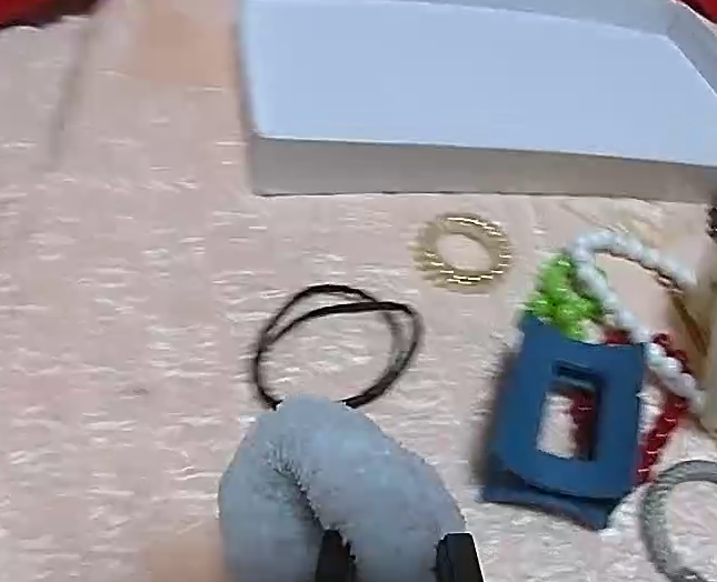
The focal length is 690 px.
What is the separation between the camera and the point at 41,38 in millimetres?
375

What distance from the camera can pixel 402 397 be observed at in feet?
0.79

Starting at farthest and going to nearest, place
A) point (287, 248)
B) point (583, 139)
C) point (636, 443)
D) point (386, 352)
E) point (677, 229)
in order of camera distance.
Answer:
point (583, 139), point (677, 229), point (287, 248), point (386, 352), point (636, 443)

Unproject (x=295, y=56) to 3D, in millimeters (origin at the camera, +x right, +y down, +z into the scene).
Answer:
(-37, -136, 378)

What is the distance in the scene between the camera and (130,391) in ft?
0.75

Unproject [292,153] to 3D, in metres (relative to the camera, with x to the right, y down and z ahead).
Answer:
(-0.028, -0.058, 0.285)

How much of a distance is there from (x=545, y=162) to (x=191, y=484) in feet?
0.69

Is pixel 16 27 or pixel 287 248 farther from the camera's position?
pixel 16 27

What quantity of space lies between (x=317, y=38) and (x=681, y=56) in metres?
0.28

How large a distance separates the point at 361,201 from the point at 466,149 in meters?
0.05

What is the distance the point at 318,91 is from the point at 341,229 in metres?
0.10

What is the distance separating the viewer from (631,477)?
19.8 centimetres

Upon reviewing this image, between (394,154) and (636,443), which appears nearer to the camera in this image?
(636,443)

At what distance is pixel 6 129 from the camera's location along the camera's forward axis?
1.037ft

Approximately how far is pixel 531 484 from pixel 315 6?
0.34m

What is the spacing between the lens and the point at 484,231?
0.995 feet

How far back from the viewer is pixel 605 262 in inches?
11.95

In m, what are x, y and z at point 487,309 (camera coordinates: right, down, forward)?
(0.052, 0.007, 0.274)

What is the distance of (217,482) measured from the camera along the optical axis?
0.21 metres

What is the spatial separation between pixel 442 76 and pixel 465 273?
154 millimetres

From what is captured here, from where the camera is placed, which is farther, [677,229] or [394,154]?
[677,229]

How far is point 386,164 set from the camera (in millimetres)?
297

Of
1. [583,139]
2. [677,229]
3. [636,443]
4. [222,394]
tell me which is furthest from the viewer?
[583,139]
